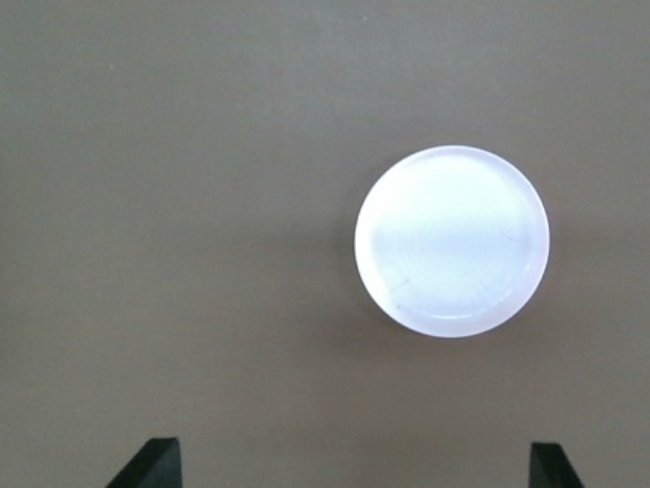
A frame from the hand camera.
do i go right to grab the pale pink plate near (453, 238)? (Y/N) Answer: Y.
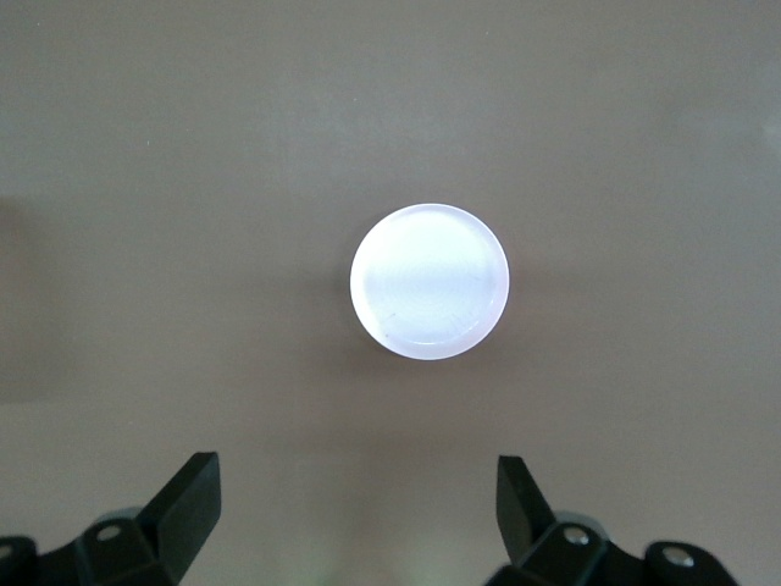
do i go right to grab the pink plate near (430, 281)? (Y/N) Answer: Y.
